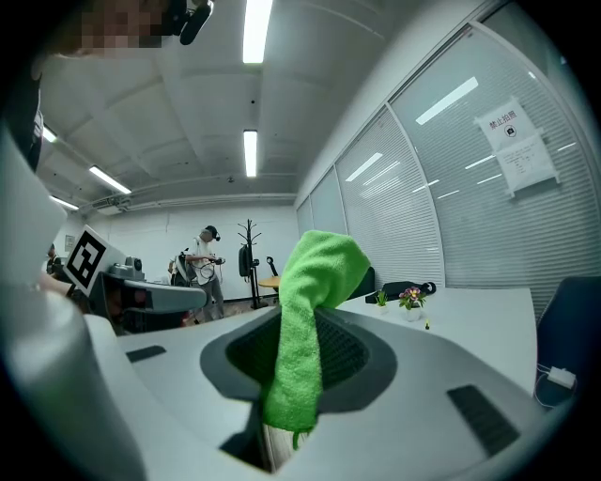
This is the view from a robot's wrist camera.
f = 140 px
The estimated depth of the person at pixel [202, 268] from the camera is 1.74 metres.
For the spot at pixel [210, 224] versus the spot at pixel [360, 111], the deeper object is the spot at pixel [210, 224].
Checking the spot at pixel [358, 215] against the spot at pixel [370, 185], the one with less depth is the spot at pixel [370, 185].
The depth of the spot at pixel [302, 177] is 3.16 metres.
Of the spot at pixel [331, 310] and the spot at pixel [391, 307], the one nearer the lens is the spot at pixel [331, 310].
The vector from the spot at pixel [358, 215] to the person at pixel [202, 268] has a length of 2.17 metres.
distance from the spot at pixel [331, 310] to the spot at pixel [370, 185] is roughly 1.55 metres
